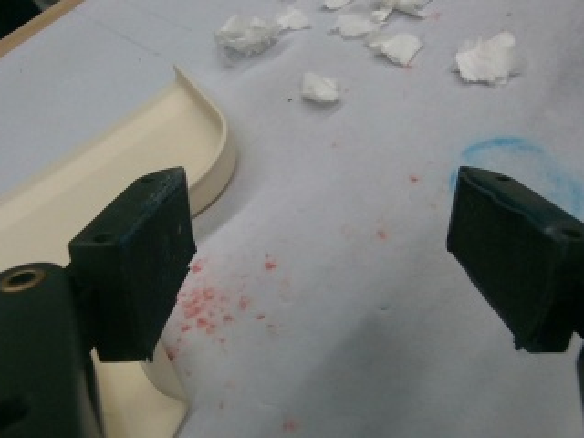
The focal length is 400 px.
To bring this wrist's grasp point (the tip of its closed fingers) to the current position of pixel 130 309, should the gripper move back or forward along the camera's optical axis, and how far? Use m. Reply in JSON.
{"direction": "back", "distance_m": 0.030}

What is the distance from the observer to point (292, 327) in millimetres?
144

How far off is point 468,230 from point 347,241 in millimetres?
60

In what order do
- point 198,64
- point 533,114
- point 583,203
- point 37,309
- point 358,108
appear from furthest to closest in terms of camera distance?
point 198,64 > point 358,108 > point 533,114 > point 583,203 > point 37,309

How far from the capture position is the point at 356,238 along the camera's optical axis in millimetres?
157

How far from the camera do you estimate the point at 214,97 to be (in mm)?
230

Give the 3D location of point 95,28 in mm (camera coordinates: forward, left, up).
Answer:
(323, 159, 155)

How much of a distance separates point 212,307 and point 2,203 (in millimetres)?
155

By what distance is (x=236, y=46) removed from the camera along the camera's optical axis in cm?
24.6

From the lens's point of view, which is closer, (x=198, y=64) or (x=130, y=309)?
(x=130, y=309)

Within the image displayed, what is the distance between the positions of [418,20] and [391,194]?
119 millimetres

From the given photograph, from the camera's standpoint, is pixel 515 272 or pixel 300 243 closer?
pixel 515 272

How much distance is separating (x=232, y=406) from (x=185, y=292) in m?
0.050

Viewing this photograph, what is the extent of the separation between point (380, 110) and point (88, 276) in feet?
0.506

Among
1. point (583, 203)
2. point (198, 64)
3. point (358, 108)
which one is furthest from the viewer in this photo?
point (198, 64)

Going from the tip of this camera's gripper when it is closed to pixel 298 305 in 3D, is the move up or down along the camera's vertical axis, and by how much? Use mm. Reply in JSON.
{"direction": "down", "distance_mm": 37}

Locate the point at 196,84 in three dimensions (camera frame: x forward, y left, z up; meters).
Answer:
(0.211, 0.051, 0.071)

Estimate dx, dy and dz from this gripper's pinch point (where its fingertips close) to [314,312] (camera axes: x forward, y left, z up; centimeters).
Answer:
(3.7, -0.1, -3.9)

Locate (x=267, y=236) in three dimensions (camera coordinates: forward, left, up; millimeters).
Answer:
(168, 10, -7)

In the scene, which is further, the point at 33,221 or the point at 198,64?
the point at 198,64

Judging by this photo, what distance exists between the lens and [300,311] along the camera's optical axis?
0.147 meters

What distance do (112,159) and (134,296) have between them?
16.8 centimetres

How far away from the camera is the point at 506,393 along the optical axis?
0.116 m

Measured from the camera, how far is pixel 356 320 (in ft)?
0.457

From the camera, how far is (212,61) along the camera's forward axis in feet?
0.828

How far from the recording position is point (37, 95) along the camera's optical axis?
28.7 cm

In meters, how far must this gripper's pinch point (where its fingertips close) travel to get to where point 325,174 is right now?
0.073
